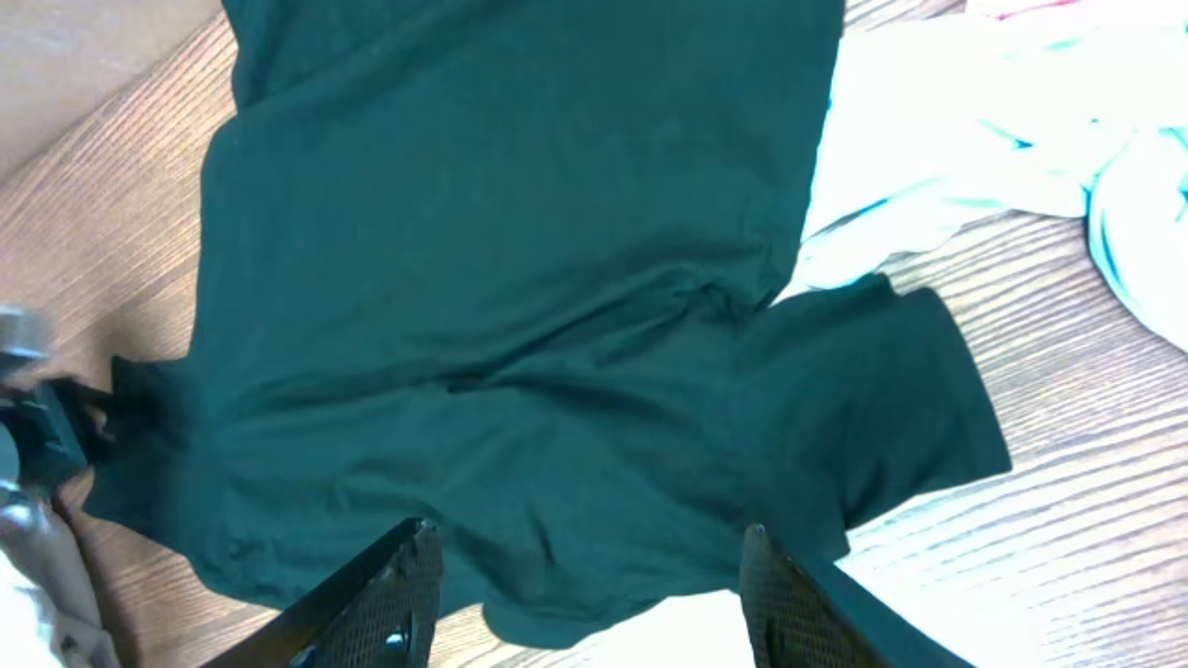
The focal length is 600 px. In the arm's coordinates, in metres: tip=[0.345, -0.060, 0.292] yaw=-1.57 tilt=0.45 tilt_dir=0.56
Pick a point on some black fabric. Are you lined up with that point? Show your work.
Black fabric: pixel (496, 359)
Going straight down, the gripper lands at: (707, 366)
Offset right in the picture ≈ -0.141 m
Offset up in the picture ≈ 0.000 m
Picture right, in the arm's axes = (cos(yaw), sin(yaw)) = (cos(-1.57), sin(-1.57)) = (0.001, -1.000)
Picture up, in the arm's axes = (-sin(yaw), cos(yaw)) = (1.000, 0.001)
Move = offset right × picture right + offset up × picture up = -0.141 × (0.001, -1.000) + 0.000 × (1.000, 0.001) = (0.000, 0.141) m
Goal = tip + move = (0.345, -0.060) + (0.000, 0.141) = (0.345, 0.081) m
Length of the move = √(0.000² + 0.141²) = 0.141 m
Lined up (within 0.02 m)? 0.141 ≥ 0.02, so no
